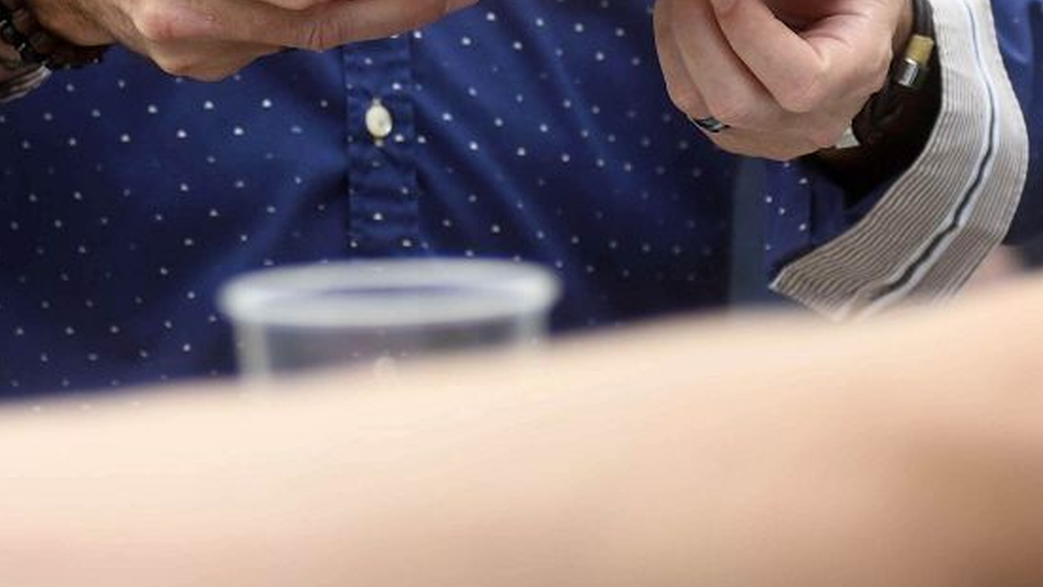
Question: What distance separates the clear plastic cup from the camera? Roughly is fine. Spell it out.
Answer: Ninety centimetres.

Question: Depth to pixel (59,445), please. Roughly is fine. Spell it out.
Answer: Eighty-one centimetres.

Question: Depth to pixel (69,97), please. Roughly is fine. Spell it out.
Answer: One hundred thirty-three centimetres.

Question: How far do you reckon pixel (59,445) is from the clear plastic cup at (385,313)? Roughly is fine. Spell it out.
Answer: Twelve centimetres.

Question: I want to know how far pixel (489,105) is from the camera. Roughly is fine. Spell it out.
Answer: One hundred thirty-five centimetres.

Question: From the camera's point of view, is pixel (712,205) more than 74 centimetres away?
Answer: Yes.

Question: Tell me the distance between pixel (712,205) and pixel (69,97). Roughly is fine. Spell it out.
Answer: Twenty-seven centimetres.

